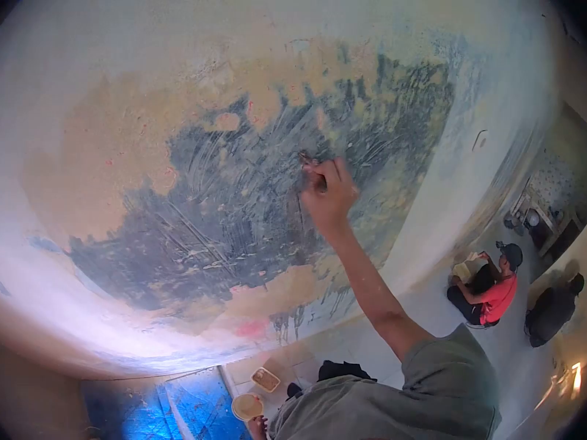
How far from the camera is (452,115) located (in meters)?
0.395

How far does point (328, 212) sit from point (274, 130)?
0.146 metres

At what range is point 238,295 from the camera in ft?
1.919

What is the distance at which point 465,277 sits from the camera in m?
1.504

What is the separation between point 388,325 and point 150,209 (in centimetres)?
45.9

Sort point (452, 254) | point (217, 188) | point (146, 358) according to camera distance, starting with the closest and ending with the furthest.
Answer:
point (217, 188)
point (146, 358)
point (452, 254)

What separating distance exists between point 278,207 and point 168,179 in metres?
0.199

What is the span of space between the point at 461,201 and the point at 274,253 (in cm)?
85.0

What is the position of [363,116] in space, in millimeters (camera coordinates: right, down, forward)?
(115, -167, 327)

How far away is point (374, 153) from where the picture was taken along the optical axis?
1.307 feet

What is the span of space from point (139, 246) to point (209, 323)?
17.69 inches

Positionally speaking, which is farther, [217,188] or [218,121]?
[217,188]

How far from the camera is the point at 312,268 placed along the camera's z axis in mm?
627

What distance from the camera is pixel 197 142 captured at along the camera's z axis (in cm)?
26.2

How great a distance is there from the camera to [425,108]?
355 mm

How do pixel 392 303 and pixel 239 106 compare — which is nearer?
pixel 239 106

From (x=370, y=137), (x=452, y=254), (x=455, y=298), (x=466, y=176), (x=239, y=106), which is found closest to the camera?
(x=239, y=106)

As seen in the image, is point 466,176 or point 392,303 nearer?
point 392,303

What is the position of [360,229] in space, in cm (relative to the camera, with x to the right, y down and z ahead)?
(17.3, 2.5, 56.9)

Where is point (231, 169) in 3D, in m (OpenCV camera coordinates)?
(-0.090, -0.074, 0.314)

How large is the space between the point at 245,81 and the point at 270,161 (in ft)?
0.428

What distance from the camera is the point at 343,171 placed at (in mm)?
332

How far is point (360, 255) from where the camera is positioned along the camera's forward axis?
1.290 ft
